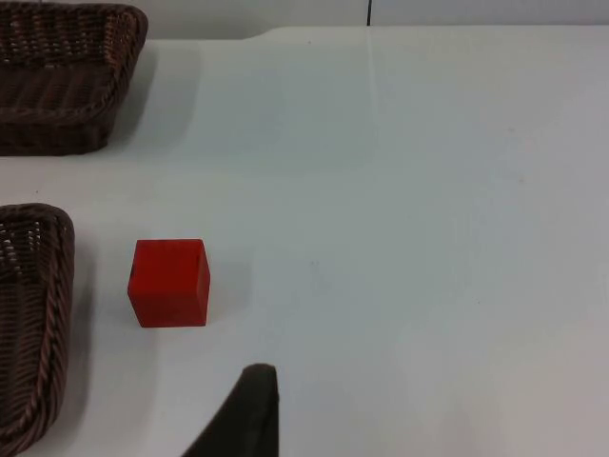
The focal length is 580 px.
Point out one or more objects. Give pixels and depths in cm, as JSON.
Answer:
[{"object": "red cube", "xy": [168, 281], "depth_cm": 40.6}]

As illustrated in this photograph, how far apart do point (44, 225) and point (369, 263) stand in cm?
25.3

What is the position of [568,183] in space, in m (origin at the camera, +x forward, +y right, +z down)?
(0.538, 0.244, -0.057)

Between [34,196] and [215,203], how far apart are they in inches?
6.55

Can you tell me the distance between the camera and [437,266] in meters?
0.477

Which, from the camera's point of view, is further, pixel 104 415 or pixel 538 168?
pixel 538 168

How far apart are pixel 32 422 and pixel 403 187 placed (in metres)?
0.356

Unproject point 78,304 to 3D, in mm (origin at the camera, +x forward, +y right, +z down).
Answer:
(458, -176, 47)

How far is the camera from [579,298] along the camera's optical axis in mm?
455

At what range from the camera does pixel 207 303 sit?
455 millimetres

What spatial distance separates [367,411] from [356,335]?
0.060 metres

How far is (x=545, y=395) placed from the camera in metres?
0.403

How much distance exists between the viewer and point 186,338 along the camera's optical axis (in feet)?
1.431

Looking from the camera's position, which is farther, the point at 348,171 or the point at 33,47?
the point at 33,47

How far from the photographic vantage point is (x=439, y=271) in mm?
473

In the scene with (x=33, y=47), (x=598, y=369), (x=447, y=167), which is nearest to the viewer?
(x=598, y=369)

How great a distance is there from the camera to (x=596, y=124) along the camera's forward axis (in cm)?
59.2

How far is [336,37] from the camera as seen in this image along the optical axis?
705 mm
